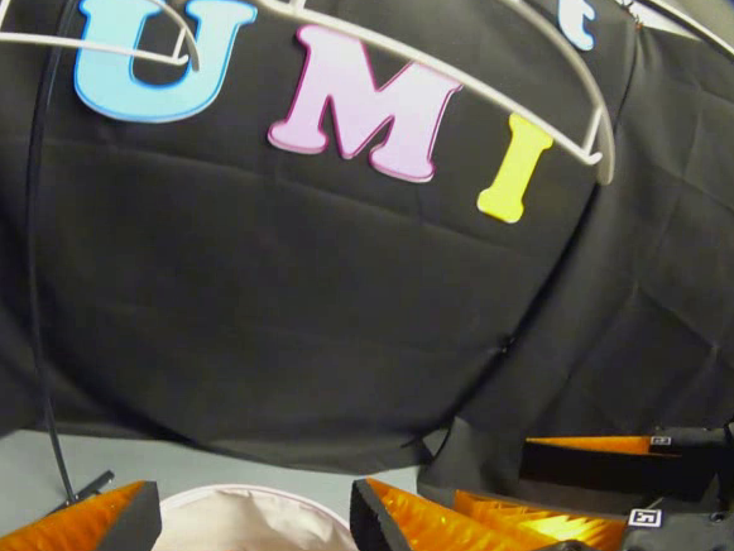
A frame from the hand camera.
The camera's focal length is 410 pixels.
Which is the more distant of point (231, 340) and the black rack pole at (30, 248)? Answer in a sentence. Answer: From the camera's viewpoint, the farther of point (231, 340) and the black rack pole at (30, 248) is point (231, 340).
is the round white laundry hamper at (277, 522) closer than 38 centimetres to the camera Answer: No.
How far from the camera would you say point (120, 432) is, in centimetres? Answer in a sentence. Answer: From the lens, point (120, 432) is about 98.5 centimetres away.
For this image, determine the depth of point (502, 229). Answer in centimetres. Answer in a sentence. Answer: The distance between the lens and point (502, 229) is 92.9 centimetres.
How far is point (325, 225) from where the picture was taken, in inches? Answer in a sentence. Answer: From the viewpoint of this photo, point (325, 225) is 31.3 inches away.
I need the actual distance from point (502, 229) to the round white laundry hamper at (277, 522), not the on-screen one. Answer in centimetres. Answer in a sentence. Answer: The segment joining point (502, 229) and the round white laundry hamper at (277, 522) has a length of 86.3 centimetres.
